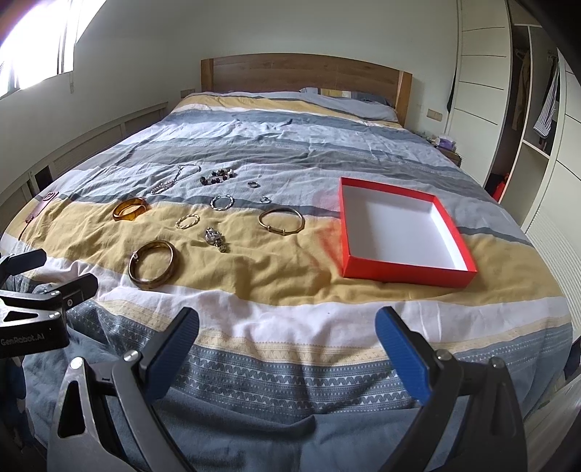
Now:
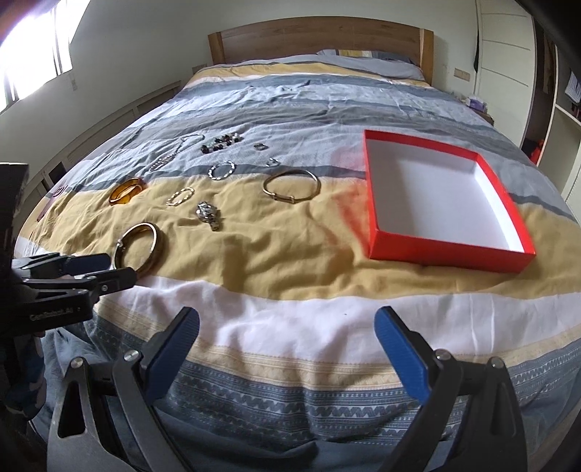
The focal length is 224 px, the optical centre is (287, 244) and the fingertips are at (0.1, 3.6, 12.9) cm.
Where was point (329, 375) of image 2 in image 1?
[320, 355]
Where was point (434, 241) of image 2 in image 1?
[393, 264]
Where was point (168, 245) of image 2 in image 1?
[183, 261]
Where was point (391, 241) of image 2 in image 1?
[360, 264]
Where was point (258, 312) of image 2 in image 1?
[262, 314]
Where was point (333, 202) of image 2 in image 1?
[315, 235]
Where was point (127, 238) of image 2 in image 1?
[141, 251]
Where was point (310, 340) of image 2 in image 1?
[305, 331]
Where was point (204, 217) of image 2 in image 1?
[213, 241]
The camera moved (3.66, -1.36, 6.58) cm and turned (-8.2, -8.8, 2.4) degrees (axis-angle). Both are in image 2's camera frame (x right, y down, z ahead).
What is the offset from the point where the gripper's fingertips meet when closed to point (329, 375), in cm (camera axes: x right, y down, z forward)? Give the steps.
Match in image 1: (320, 355)
Lens distortion: too large to triangulate
Depth by eye ≈ 12.8 cm
Right of the camera ≈ 2.8 cm
Down from the camera ≈ 8.7 cm
Offset = (right, down, depth) − fingertips = (2.8, 8.7, 12.8) − (0.1, 3.6, 12.9) = (2.7, 5.1, -0.1) cm
Would the fingertips close on that exact spot? no
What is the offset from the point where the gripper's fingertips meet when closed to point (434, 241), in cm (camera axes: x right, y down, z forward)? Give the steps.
Match in image 1: (393, 264)
Lens distortion: too large to triangulate
Depth by eye ≈ 15.4 cm
Right of the camera ≈ 12.0 cm
Down from the camera ≈ -0.2 cm
Offset = (right, down, depth) − fingertips = (12.0, -0.2, 15.4) − (0.1, 3.6, 12.9) = (11.9, -3.8, 2.5) cm
Would the fingertips close on that exact spot? no
